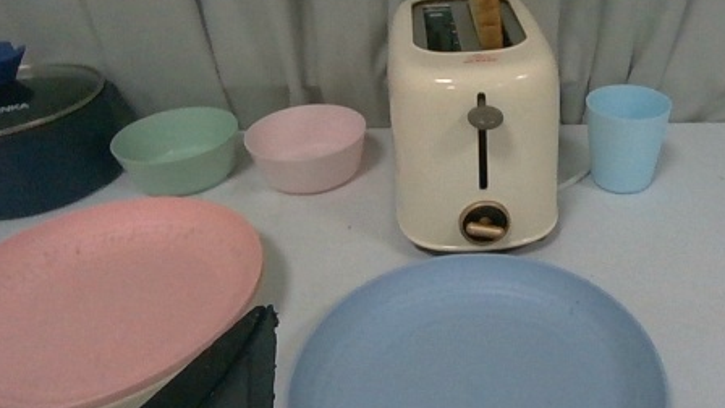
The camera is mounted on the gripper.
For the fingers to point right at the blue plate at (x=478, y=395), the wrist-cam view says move down.
